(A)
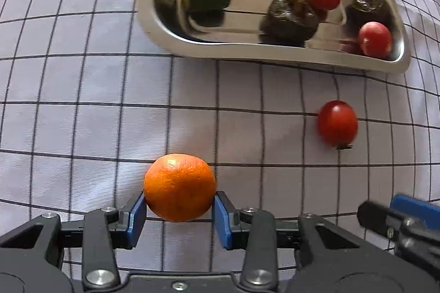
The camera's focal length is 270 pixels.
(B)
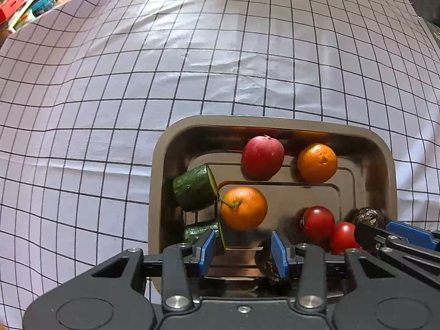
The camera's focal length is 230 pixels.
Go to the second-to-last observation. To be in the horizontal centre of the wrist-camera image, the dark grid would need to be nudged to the right.
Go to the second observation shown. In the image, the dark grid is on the left.
